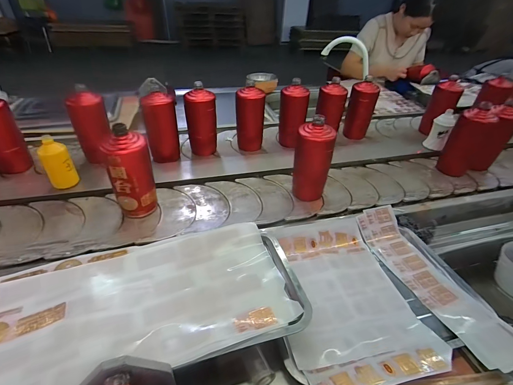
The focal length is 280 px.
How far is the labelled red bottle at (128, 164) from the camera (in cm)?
56.7
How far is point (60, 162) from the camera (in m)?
0.616
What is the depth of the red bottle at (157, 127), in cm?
75.6
